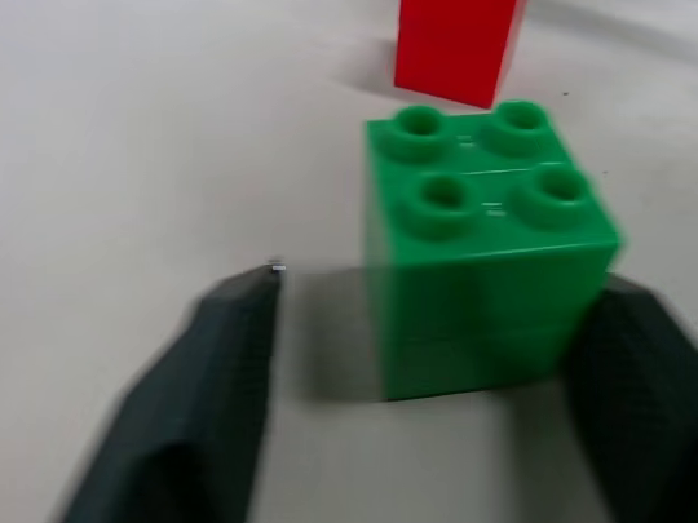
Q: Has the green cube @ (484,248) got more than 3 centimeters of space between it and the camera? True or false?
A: true
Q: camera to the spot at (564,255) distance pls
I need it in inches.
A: 2.8 inches, roughly.
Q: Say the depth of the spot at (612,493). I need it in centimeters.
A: Estimated at 7.4 centimeters.
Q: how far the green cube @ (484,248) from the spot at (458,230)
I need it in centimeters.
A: They're about 0.4 centimeters apart.
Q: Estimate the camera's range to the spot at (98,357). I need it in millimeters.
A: 97 millimeters or so.
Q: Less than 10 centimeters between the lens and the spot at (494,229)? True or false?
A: true
